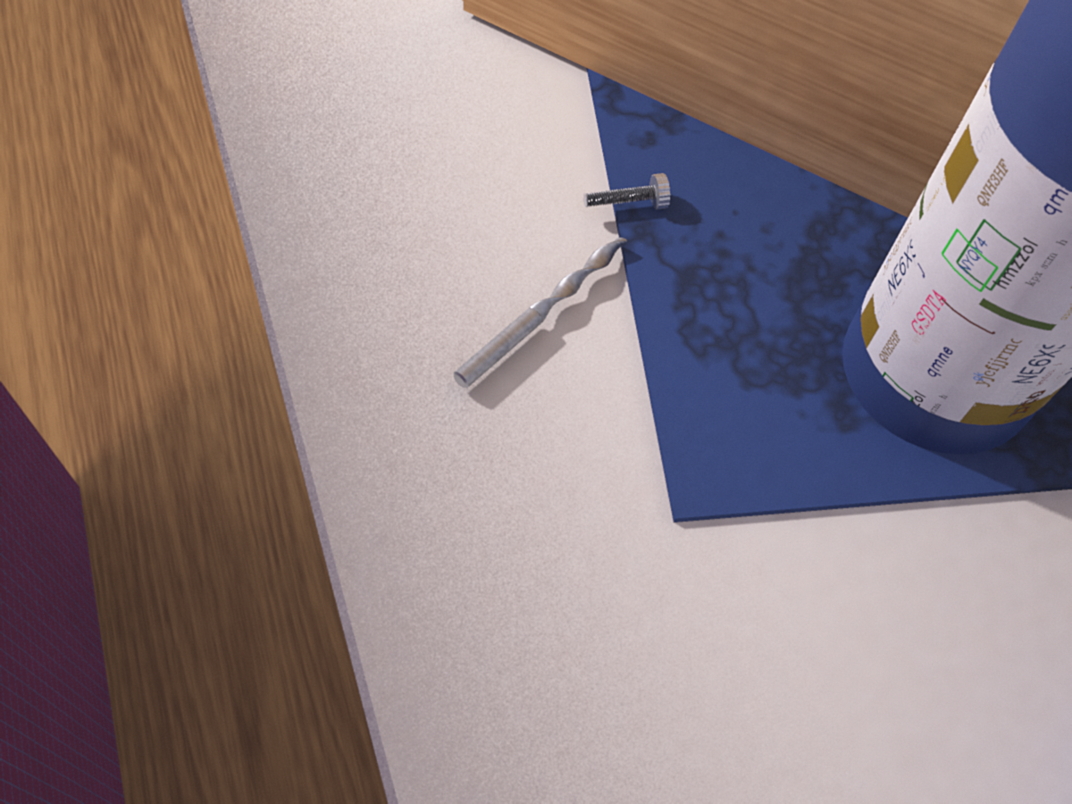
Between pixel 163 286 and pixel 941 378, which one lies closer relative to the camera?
pixel 941 378

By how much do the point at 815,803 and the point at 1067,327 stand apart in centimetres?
10.9

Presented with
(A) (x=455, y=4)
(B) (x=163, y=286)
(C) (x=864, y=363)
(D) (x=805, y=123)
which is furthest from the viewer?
(B) (x=163, y=286)

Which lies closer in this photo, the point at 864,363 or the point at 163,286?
the point at 864,363

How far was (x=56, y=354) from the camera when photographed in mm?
1105

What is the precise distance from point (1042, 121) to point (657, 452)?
0.11 meters

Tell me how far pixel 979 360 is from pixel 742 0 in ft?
0.37

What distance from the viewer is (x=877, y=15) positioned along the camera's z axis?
254 mm

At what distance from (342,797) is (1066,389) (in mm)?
779

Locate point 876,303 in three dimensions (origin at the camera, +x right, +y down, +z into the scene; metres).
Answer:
(0.080, -0.023, 0.248)

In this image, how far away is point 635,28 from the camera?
29.7 centimetres

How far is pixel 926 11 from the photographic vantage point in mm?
247

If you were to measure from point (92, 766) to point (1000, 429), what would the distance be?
0.79 meters

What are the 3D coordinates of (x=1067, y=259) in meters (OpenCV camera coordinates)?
(0.098, -0.026, 0.194)

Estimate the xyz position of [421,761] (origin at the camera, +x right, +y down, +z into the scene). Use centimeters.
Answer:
(-2.4, 7.4, 21.8)

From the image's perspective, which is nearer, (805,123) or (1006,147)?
(1006,147)

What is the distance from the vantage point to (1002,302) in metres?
0.21

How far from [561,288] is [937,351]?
0.09 metres

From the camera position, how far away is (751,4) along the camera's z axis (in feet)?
0.89

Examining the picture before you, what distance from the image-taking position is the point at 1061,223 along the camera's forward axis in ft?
0.62

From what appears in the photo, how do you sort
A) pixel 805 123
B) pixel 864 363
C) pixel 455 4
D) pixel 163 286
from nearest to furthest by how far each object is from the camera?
pixel 864 363 < pixel 805 123 < pixel 455 4 < pixel 163 286

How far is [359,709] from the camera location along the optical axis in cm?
93.9

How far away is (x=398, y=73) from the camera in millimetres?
317
